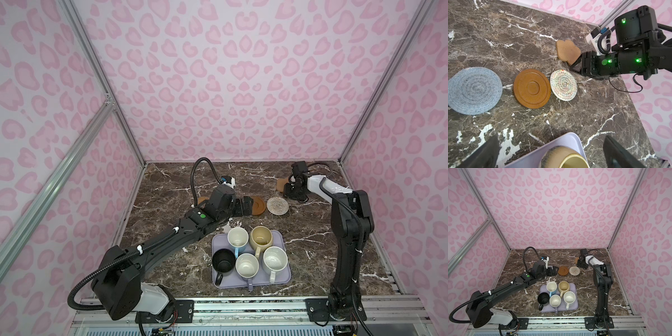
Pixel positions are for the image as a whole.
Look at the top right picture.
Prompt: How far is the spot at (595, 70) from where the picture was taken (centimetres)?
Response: The camera is 31.3cm from the spot at (595, 70).

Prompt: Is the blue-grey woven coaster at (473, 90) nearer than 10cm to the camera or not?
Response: no

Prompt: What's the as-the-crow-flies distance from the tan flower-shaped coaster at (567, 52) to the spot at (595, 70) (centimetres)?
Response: Estimated: 15.9cm.

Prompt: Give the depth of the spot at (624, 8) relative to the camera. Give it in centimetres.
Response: I'd say 61.0cm.

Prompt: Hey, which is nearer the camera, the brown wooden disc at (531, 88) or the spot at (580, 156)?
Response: Closer: the spot at (580, 156)

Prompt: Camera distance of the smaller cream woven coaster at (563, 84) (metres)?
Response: It's roughly 0.370m from the lens.

